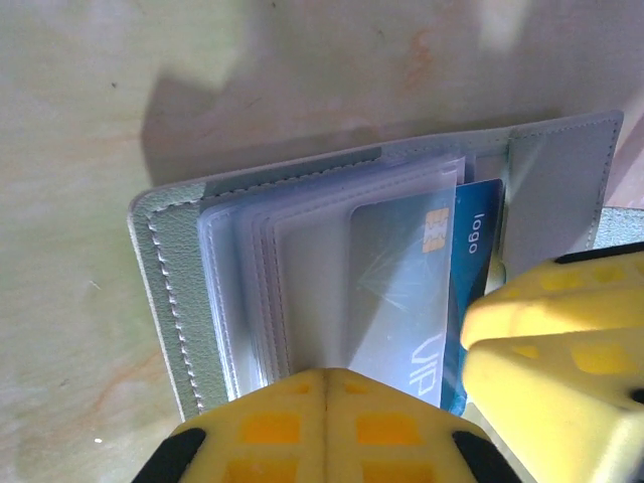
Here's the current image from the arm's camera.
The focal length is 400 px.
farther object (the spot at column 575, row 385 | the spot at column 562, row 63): the spot at column 562, row 63
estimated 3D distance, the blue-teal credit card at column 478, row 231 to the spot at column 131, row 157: 9.0 cm
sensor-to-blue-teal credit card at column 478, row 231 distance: 11.2 cm
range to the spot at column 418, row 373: 11.6 cm
